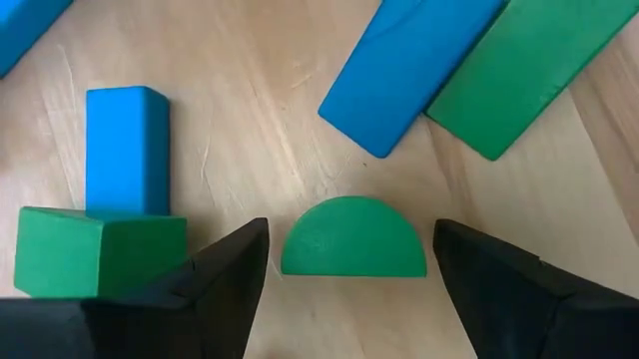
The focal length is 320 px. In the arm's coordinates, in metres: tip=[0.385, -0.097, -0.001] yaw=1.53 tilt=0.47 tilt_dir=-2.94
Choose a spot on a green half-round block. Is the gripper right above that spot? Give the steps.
Green half-round block: pixel (354, 240)
Going straight down, the gripper lands at: (352, 239)
Gap right in the image ~ 0.002 m
Gap up in the image ~ 0.001 m
Image right, in the arm's axes = (cos(yaw), sin(yaw)) = (cos(1.53), sin(1.53)) = (0.041, 0.999)
Image up, in the arm's axes = (-sin(yaw), cos(yaw)) = (-0.999, 0.041)
Move = gap right * image right + gap up * image up = 0.002 * (0.041, 0.999) + 0.001 * (-0.999, 0.041) = (-0.001, 0.002) m
Goal = tip + move = (0.385, -0.097) + (-0.001, 0.002) = (0.384, -0.095) m
Length of the move = sqrt((-0.001)**2 + 0.002**2) = 0.002 m
Lined up (within 0.02 m)? 0.002 < 0.02, so yes
